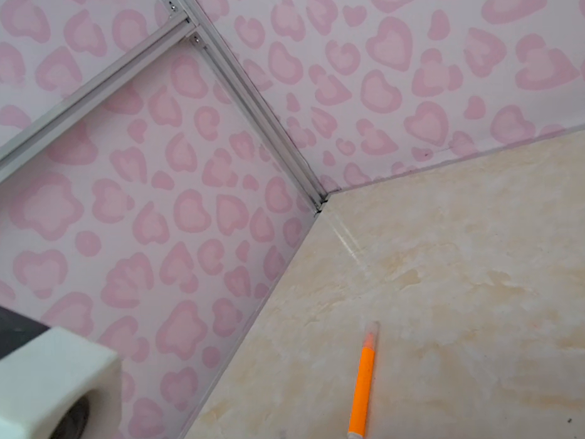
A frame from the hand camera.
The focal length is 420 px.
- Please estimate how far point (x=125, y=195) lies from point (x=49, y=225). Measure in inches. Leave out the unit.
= 4.5
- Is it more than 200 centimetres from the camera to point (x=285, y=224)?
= No
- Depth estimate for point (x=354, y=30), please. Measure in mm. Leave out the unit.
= 637
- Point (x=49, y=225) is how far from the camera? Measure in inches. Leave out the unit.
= 23.4
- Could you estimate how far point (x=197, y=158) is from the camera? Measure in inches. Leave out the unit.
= 29.7
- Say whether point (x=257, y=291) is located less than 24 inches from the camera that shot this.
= No
